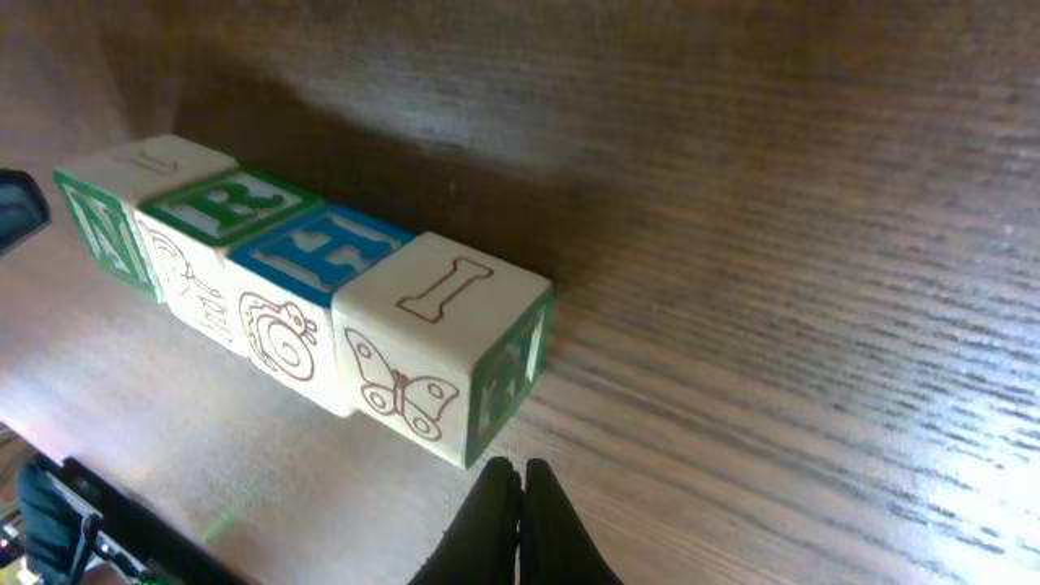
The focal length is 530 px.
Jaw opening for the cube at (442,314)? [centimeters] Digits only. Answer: 4.2
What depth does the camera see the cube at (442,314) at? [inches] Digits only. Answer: 3.6
